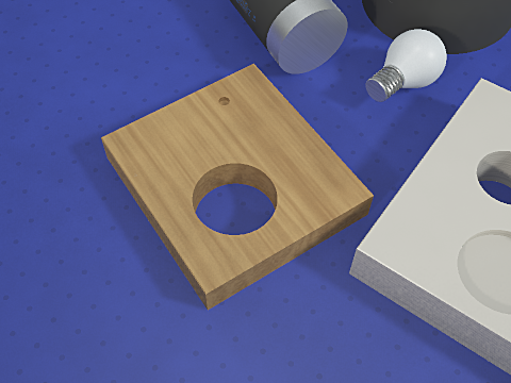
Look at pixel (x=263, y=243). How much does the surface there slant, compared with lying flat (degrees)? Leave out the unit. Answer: 0
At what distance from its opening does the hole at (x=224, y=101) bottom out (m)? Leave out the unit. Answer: 0.003
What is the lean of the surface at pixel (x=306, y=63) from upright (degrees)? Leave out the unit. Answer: 0
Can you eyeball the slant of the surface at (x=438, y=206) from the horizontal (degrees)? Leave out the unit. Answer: 0
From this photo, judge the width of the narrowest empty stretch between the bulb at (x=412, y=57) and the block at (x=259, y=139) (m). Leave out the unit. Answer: 0.048
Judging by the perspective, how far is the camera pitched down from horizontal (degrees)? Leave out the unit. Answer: 57
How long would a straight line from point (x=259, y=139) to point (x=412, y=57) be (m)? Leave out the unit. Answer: 0.107
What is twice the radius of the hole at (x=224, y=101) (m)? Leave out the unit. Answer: 0.007
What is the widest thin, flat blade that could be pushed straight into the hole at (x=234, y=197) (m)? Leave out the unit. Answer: 0.046
